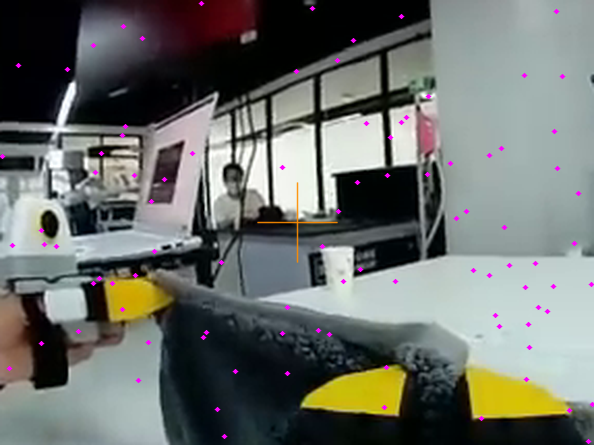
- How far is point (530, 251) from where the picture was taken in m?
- 2.34 meters
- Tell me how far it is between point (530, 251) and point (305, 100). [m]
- 3.43 meters
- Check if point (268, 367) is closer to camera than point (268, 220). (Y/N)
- Y
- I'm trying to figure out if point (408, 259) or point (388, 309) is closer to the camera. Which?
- Point (388, 309)
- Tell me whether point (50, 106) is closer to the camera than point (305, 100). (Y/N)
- N
